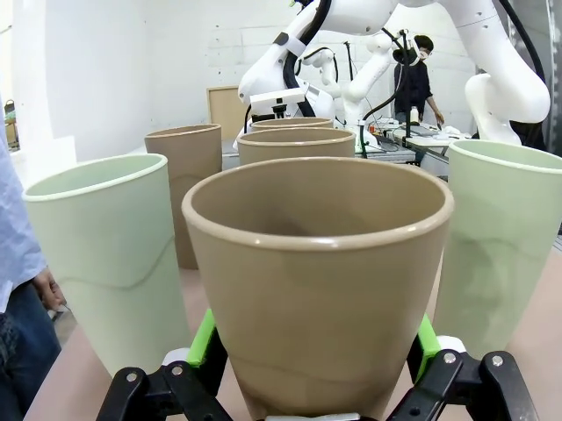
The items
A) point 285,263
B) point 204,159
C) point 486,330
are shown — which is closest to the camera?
point 285,263

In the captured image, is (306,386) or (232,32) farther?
(232,32)

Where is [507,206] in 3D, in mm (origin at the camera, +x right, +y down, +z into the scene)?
(133, -6, 147)

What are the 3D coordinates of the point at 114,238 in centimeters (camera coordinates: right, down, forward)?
(-7.8, 1.0, 14.3)

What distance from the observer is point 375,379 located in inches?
3.31

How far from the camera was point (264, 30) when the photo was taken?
2.312 meters

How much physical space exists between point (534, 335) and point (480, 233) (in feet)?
0.597

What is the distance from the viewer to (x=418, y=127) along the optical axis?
1.854m

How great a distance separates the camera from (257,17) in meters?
2.261

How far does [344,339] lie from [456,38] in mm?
3367

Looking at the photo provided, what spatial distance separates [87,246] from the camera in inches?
5.41

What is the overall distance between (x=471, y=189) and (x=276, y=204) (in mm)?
119

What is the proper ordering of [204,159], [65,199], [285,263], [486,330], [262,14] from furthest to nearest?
[262,14], [204,159], [486,330], [65,199], [285,263]

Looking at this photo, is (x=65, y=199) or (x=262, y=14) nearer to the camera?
(x=65, y=199)

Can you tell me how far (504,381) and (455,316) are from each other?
0.149 meters

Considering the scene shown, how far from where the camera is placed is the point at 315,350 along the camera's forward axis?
0.074 metres

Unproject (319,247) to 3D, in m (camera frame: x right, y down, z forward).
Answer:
(0.009, 0.006, 0.061)

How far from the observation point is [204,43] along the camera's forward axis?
7.576ft

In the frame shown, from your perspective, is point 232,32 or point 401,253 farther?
point 232,32

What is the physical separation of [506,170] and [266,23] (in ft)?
8.755

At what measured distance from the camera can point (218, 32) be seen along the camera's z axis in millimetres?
2284

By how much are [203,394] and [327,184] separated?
0.094 metres

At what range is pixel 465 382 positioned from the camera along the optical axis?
0.252 ft
